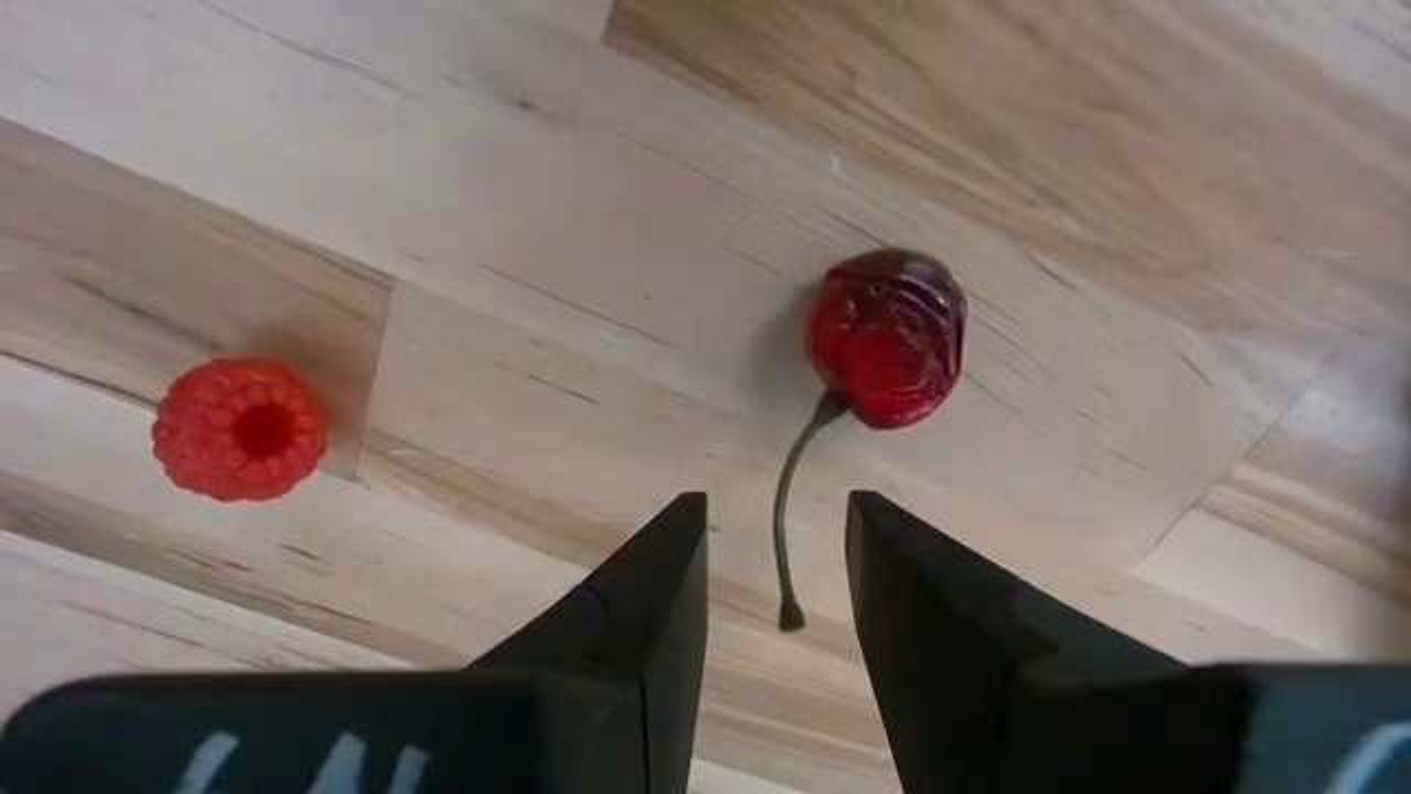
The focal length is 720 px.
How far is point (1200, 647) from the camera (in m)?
0.141
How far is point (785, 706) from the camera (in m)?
0.156
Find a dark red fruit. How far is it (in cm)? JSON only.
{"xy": [889, 305], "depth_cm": 10.2}
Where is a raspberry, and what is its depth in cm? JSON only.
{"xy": [237, 428], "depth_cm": 10.6}
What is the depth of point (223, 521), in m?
0.139
